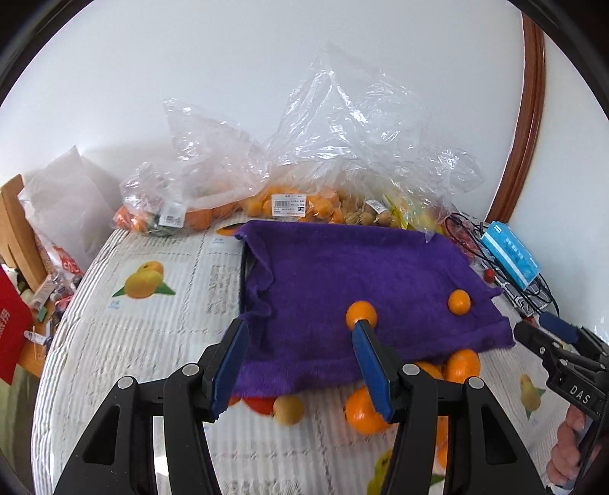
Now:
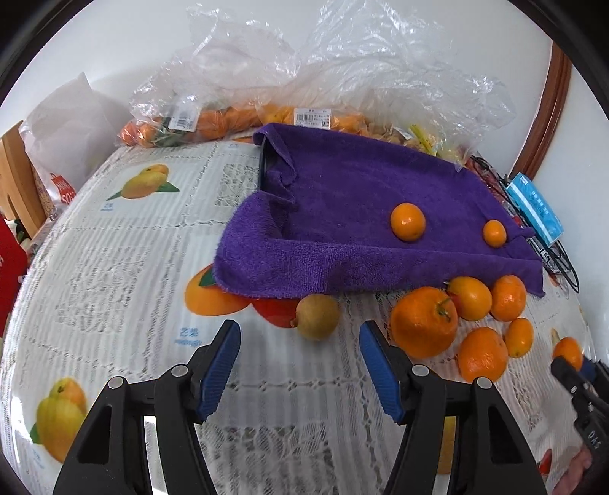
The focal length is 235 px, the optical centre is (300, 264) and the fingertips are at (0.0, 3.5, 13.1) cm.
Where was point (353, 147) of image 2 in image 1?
[325, 237]
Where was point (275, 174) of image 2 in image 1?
[254, 290]
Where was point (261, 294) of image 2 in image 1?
[248, 394]
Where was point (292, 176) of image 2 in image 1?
[269, 281]
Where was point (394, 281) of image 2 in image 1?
[349, 379]
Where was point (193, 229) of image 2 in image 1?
[191, 337]
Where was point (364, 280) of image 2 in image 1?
[326, 381]
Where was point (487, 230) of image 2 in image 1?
[452, 301]
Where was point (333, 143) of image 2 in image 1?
[307, 236]
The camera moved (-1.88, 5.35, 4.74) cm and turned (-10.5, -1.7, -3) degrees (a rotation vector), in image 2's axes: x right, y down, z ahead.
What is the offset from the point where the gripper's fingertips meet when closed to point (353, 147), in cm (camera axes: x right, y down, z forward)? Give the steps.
Match in image 1: (325, 237)
Lens distortion: too large to triangulate
Depth by eye ≈ 26.9 cm
Right of the camera ≈ 6.7 cm
Down from the camera ≈ -15.0 cm
Offset = (right, down, depth) − fingertips = (6.7, -15.0, 26.9) − (0.0, 3.5, 13.1) = (6.7, -18.5, 13.8) cm
Between the fingers? no
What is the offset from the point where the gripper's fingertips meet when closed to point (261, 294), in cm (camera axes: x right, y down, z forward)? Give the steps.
Match in image 1: (248, 394)
Lens distortion: too large to triangulate
Depth by eye ≈ 13.6 cm
Right of the camera = (x − centre x) × depth ÷ focal length = (261 − 300) × 13.6 ÷ 235 = -2.3 cm
Down from the camera = (y − centre y) × depth ÷ focal length = (294 − 264) × 13.6 ÷ 235 = 1.7 cm
Offset = (right, down, depth) − fingertips = (-2.3, 1.7, 13.6) − (0.0, 3.5, 13.1) = (-2.3, -1.8, 0.5) cm
Between the fingers? maybe
